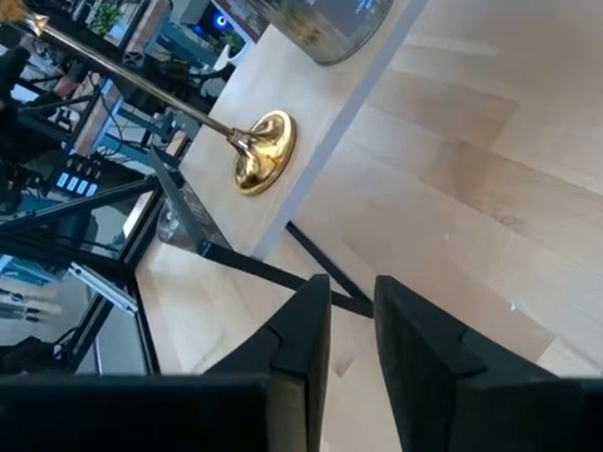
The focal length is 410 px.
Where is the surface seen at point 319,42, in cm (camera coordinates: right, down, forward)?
(1.2, -11.8, 26.0)

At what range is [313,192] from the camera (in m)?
0.486

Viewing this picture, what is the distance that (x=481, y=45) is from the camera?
14.72 inches

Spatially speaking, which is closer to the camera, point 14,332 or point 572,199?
point 572,199

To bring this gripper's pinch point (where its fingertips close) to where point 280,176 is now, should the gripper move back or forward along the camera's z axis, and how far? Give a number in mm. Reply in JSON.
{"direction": "forward", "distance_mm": 168}

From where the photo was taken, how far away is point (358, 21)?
0.247m

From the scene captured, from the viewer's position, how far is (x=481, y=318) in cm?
29.0

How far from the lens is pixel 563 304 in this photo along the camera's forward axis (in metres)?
0.254

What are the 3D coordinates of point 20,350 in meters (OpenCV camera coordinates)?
(-0.538, 0.240, 0.800)

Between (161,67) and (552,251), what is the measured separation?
0.664m

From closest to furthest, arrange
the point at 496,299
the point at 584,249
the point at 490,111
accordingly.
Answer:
the point at 584,249 < the point at 496,299 < the point at 490,111

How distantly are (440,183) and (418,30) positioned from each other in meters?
0.202

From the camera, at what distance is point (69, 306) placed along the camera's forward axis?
12.453ft

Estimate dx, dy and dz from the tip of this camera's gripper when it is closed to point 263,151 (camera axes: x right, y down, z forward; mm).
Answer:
(-41, -70, 176)

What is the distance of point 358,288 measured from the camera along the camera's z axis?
1.260ft

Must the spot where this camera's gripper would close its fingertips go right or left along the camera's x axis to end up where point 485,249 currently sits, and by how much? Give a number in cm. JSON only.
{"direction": "right", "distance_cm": 12.6}

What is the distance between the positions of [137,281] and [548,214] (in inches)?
28.29

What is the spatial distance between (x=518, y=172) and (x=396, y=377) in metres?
0.273

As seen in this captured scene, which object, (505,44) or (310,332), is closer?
(310,332)

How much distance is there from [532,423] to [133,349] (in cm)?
74.1

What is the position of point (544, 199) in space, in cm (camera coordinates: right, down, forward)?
(17.5, -1.9, 28.5)

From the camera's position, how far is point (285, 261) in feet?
1.571

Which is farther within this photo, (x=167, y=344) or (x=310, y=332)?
(x=167, y=344)

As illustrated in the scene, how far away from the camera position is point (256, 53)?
0.380m

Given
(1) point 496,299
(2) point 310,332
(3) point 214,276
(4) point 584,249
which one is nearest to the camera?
(2) point 310,332

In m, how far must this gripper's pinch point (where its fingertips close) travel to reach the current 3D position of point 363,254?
0.290

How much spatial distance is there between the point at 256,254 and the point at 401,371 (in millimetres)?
193
